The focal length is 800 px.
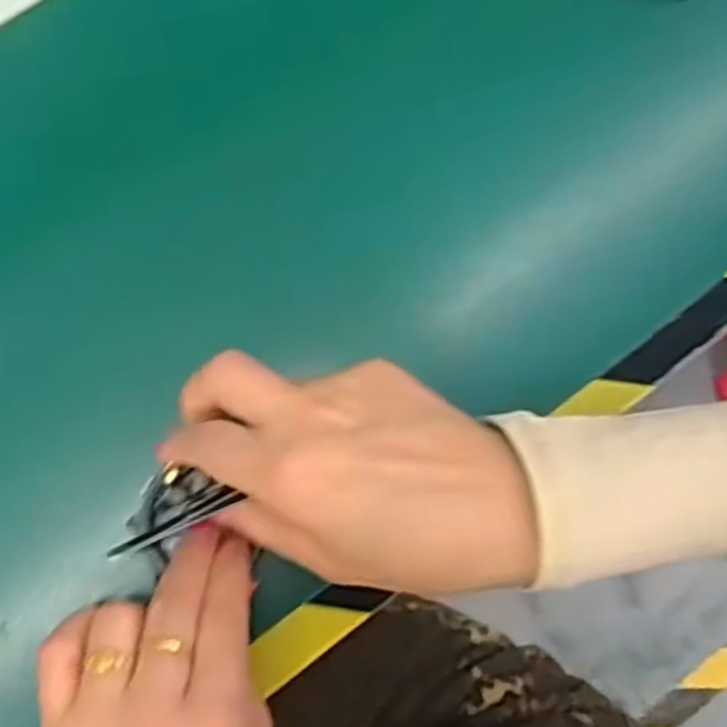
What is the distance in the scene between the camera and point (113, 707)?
0.254 m

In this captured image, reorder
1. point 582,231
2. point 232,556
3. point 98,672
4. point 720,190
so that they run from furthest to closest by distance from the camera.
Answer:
point 582,231, point 720,190, point 232,556, point 98,672

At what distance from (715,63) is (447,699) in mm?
615

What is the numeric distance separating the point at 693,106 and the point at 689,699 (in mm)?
762

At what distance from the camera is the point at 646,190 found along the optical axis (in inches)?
35.31

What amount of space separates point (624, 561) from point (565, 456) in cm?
3.5

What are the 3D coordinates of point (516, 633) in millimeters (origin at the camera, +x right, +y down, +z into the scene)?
(189, 347, 1083)

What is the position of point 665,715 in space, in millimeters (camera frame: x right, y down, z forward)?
(371, 444, 1095)

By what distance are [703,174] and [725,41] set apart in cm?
13.2

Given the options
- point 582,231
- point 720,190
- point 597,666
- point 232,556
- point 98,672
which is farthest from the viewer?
point 597,666

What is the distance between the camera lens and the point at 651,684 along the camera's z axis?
1.134 m

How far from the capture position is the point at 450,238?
1027 mm

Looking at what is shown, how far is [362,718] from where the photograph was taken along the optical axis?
0.483 metres

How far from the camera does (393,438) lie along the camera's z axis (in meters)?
0.265

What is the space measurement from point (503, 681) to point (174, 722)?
29.0 centimetres

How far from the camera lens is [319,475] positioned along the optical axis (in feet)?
0.831

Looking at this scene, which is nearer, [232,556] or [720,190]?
[232,556]

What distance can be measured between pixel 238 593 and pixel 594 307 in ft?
2.591

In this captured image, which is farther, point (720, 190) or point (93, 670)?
point (720, 190)

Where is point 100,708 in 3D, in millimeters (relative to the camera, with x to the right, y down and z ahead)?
(-86, 112, 254)

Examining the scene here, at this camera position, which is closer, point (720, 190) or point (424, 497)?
point (424, 497)

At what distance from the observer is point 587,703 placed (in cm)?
49.8

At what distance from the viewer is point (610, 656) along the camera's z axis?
111.4cm
